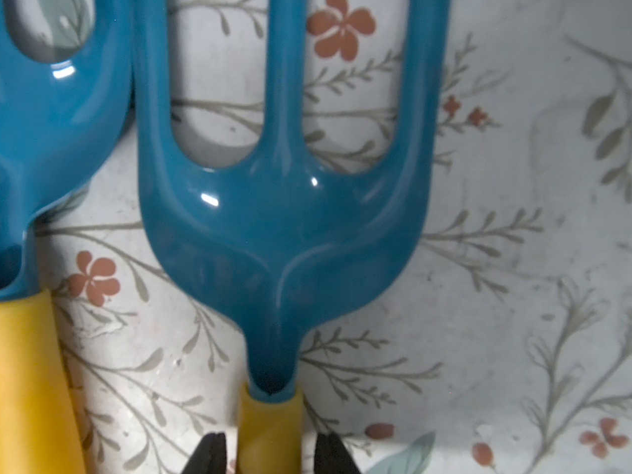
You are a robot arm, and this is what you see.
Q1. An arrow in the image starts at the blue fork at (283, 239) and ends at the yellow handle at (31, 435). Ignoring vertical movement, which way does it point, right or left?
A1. left

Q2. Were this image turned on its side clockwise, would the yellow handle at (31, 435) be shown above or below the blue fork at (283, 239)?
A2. above

